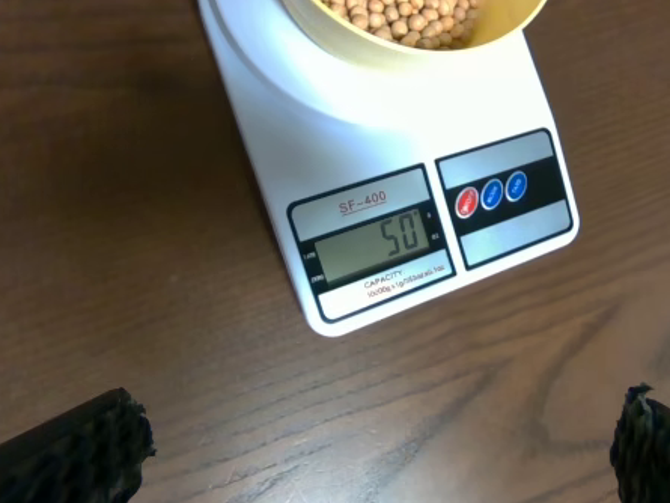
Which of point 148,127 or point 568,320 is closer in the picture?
point 148,127

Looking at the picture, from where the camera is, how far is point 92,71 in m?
0.224

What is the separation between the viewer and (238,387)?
0.724 ft

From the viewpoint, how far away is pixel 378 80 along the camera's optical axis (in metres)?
0.205

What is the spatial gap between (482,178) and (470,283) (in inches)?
2.13

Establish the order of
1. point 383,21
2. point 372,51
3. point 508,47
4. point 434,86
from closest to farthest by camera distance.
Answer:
1. point 372,51
2. point 383,21
3. point 434,86
4. point 508,47

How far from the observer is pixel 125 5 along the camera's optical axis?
22.9 cm

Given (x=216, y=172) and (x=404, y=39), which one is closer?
(x=404, y=39)

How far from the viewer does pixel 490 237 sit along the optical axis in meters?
0.233

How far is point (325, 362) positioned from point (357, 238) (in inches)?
2.36

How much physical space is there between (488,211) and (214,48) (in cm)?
14.4

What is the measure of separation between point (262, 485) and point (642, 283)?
231 mm

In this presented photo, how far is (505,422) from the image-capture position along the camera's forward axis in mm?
242

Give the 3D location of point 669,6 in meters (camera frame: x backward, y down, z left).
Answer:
(-0.292, -0.158, -0.215)

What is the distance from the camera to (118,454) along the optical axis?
91mm

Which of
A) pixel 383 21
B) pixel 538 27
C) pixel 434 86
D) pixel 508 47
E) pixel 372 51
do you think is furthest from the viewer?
pixel 538 27

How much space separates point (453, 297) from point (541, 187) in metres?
0.071

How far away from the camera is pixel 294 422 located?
0.224 m

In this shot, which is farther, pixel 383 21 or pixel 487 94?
pixel 487 94

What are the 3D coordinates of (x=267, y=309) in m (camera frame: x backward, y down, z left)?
(-0.227, 0.026, 0.030)

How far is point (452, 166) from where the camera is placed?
228mm

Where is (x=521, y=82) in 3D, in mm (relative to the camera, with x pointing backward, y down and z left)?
(-238, -86, -94)

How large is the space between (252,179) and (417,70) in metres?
0.091
